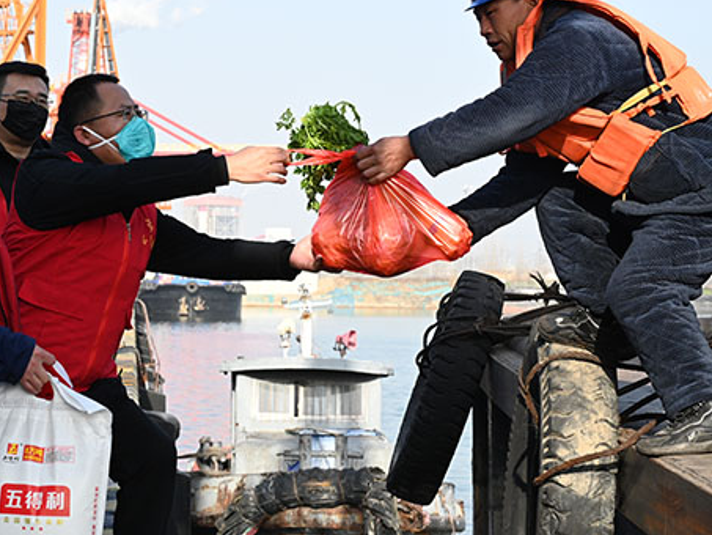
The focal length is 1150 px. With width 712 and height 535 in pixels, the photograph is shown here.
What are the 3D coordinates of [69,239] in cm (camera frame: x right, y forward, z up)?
(-88, 349, 8)

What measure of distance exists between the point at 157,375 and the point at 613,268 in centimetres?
1803

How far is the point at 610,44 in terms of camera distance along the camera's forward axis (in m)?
3.16

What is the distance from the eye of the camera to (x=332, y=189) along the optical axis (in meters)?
3.84

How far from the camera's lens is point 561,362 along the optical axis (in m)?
3.28

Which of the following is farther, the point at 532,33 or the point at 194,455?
the point at 194,455

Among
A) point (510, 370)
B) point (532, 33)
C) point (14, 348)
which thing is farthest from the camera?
point (510, 370)

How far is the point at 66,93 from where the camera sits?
381 cm

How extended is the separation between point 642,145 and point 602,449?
0.80 meters

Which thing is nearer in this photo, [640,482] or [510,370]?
[640,482]

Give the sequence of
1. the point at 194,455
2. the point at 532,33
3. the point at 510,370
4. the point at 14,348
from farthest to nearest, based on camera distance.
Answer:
the point at 194,455
the point at 510,370
the point at 532,33
the point at 14,348

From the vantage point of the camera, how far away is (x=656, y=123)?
3.17m

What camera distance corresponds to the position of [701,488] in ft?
8.03

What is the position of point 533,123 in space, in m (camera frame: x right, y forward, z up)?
(0.47, 3.12, 0.38)

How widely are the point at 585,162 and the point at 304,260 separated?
121cm

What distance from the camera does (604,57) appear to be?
314 cm

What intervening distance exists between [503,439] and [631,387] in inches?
54.8

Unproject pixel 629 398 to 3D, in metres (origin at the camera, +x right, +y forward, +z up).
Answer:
(0.94, 4.06, -0.45)

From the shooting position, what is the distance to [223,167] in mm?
3556

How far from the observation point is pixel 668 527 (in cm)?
261

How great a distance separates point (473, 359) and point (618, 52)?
6.26ft

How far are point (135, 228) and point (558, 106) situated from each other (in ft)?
4.66

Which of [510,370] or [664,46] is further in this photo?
[510,370]
